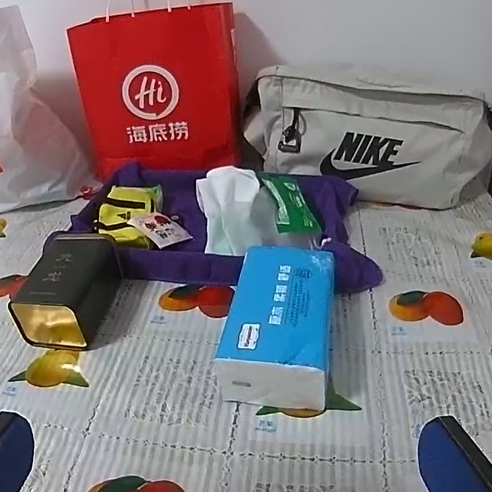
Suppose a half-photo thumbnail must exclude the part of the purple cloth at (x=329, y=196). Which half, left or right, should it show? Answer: Left
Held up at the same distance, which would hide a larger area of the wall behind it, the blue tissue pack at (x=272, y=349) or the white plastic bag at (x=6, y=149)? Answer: The white plastic bag
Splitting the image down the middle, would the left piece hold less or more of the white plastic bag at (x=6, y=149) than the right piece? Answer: More
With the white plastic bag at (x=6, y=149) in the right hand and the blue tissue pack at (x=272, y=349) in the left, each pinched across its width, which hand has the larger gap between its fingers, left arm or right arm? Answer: Right arm
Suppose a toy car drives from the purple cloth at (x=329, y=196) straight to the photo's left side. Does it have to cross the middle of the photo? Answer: Yes
